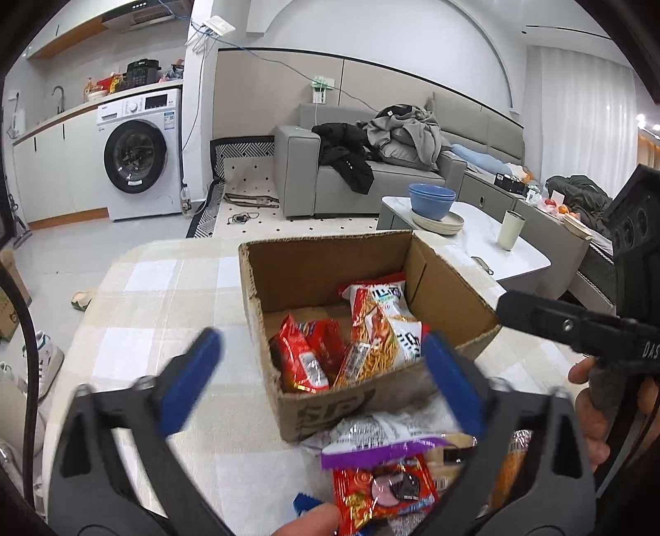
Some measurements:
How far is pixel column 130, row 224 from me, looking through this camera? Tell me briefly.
Around 175.1 centimetres.
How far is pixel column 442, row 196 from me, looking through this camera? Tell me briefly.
Around 92.8 centimetres.
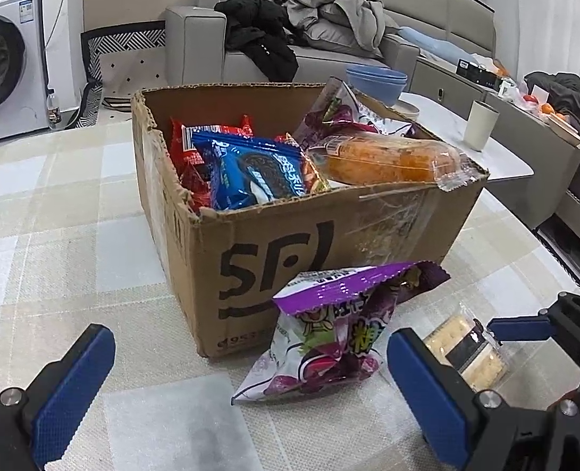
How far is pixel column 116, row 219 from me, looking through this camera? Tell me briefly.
Around 30.4 centimetres.
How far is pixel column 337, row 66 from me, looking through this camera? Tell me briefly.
Around 176.9 centimetres.
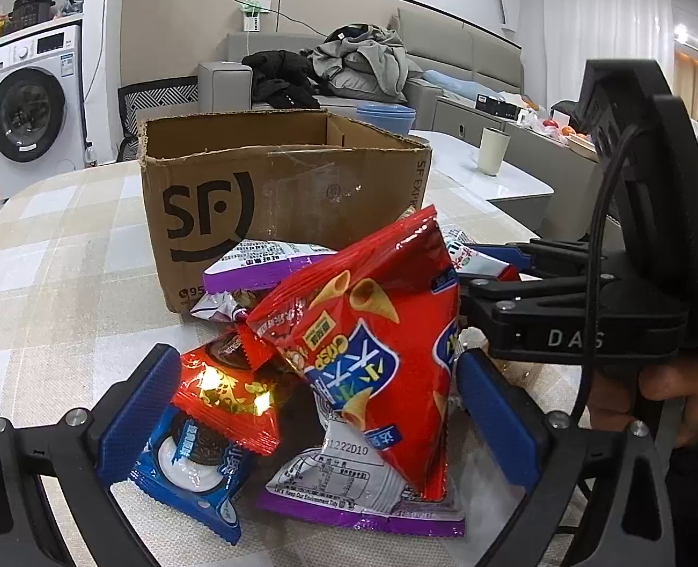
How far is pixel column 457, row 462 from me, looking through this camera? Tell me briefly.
Around 18.8 centimetres.
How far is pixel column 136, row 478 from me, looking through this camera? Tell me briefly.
Around 12.4 centimetres.
